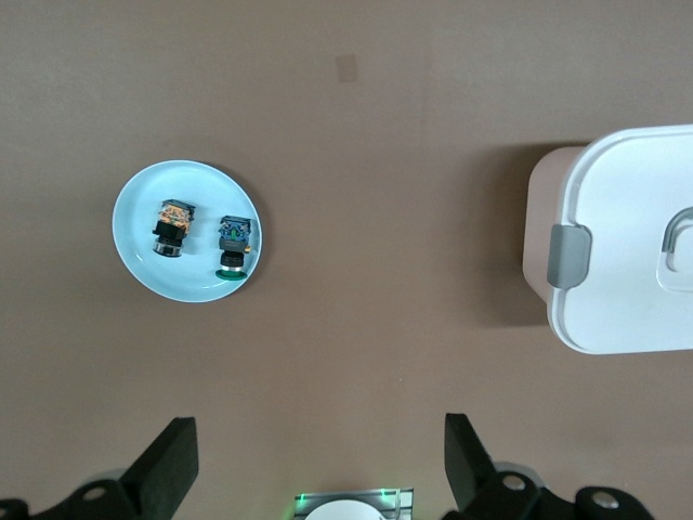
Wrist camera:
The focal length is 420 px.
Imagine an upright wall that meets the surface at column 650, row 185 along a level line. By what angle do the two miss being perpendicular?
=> 3 deg
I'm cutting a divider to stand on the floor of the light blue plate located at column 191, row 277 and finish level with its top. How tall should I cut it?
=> 1.4cm
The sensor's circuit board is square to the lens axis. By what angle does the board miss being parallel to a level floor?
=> 18 deg
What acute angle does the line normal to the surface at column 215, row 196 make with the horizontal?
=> 87 deg
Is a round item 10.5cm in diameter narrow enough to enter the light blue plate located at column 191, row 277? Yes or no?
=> yes
